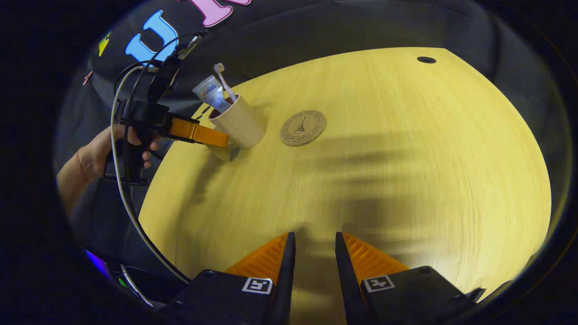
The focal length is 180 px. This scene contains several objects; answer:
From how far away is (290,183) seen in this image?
0.247 m

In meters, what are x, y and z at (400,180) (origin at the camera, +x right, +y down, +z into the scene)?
(0.131, 0.025, 0.173)

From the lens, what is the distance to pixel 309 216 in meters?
0.204

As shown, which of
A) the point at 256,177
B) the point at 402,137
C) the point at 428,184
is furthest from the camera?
the point at 256,177

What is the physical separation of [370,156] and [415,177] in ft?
0.224

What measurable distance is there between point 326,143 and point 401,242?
188 millimetres

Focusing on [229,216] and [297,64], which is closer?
[229,216]

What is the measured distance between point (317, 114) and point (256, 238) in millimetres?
259

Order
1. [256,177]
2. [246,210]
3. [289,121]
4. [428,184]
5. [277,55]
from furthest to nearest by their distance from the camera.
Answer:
[277,55]
[289,121]
[256,177]
[246,210]
[428,184]

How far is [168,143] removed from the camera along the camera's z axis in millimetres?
858

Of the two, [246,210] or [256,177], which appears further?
[256,177]

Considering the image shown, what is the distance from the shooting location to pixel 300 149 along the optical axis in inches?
10.94

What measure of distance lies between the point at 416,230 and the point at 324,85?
0.373 metres

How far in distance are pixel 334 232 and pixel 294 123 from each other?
230mm

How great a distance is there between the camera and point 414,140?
0.190 m

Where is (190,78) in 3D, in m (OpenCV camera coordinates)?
(-0.436, -0.401, 0.569)

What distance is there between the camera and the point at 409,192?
16.0 centimetres

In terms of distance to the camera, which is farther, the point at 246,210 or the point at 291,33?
the point at 291,33

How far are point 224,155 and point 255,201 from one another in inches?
5.17

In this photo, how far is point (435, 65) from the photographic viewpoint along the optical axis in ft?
0.783

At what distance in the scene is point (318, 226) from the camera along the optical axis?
0.191 meters

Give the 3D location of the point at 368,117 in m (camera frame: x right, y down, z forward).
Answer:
(0.126, -0.082, 0.249)

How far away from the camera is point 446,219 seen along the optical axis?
11.8cm
